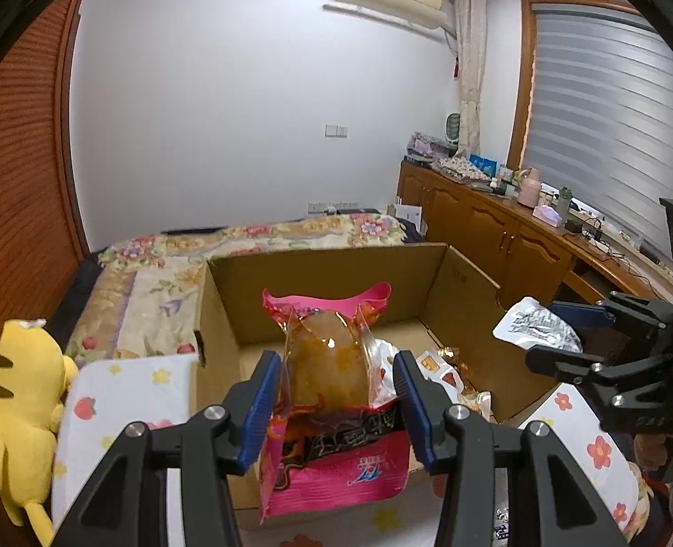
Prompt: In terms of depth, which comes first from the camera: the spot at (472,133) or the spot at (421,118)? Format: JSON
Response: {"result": "spot at (472,133)"}

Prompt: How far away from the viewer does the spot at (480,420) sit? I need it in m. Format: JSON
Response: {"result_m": 0.07}

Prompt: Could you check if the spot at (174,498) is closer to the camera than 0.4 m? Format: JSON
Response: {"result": true}

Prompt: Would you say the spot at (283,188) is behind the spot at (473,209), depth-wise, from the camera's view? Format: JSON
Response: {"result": true}

